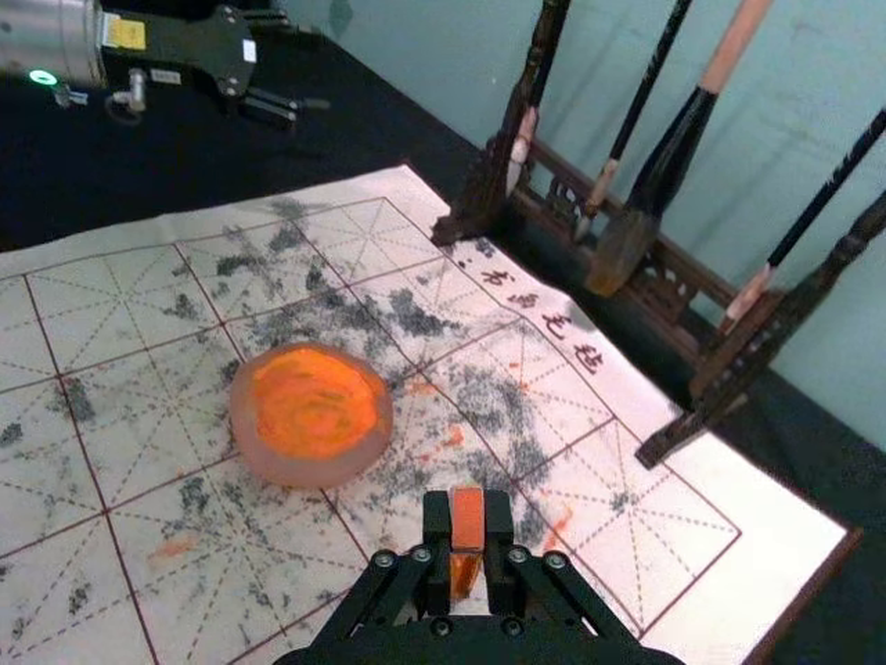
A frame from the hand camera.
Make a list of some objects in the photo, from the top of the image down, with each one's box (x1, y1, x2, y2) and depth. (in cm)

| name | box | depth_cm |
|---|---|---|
| calligraphy brush | [586, 0, 772, 296] | 33.8 |
| wooden brush stand | [432, 0, 815, 468] | 35.9 |
| calligraphy brush | [505, 11, 566, 198] | 41.5 |
| white calligraphy mat | [0, 166, 847, 664] | 26.9 |
| bowl of orange paint | [230, 342, 393, 488] | 31.9 |

